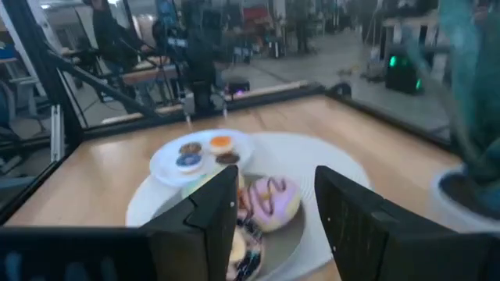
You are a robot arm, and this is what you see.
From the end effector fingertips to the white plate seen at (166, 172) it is 384 mm.
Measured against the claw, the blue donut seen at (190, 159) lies left.
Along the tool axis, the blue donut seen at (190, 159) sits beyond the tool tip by 326 mm.
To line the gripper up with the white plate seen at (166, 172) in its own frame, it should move 162 mm left and 158 mm down.
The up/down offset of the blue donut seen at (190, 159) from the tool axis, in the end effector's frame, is 141 mm down.
